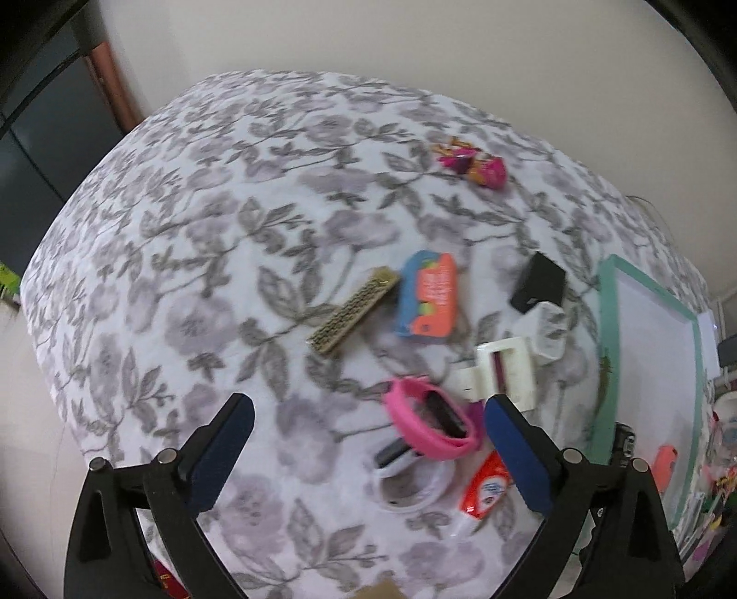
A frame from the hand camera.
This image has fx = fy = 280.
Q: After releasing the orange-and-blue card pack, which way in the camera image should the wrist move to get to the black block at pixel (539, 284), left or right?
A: right
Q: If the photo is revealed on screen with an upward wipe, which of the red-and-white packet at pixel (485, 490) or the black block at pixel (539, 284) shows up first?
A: the red-and-white packet
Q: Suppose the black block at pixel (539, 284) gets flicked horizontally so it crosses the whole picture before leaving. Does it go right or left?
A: left
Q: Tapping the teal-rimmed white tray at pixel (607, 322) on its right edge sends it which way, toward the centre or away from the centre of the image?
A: toward the centre
